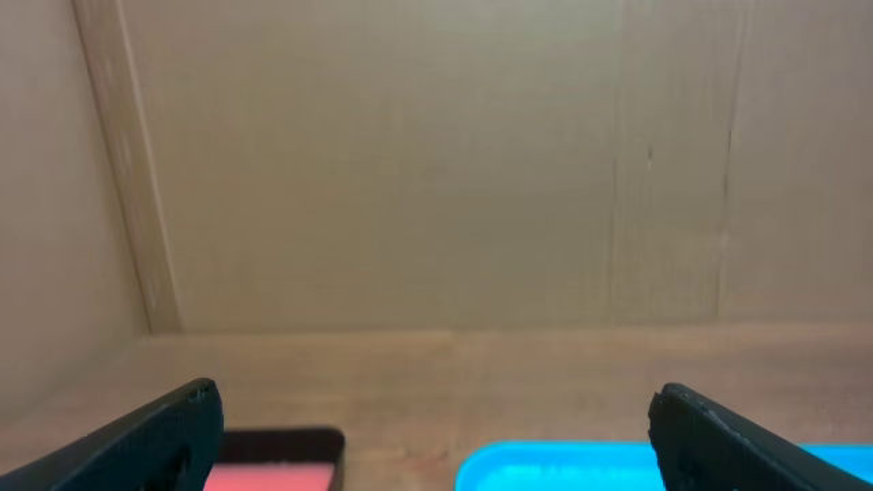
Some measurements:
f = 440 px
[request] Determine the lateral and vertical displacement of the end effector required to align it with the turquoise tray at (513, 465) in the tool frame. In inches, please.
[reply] Shift 2.6 inches to the right and 10.4 inches down.
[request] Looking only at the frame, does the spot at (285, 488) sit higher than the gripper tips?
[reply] No.
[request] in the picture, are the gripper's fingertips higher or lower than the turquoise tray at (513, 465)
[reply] In the picture, the gripper's fingertips appear higher than the turquoise tray at (513, 465).
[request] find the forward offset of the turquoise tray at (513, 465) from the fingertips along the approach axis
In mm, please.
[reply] Roughly 188 millimetres ahead of the tips.
